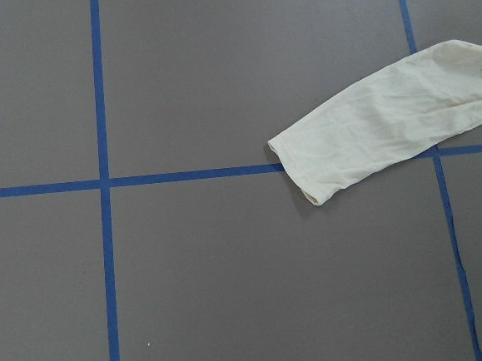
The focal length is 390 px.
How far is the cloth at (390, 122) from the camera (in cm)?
47.5
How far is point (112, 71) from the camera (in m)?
0.448
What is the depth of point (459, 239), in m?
0.461
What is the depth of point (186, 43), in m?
0.466
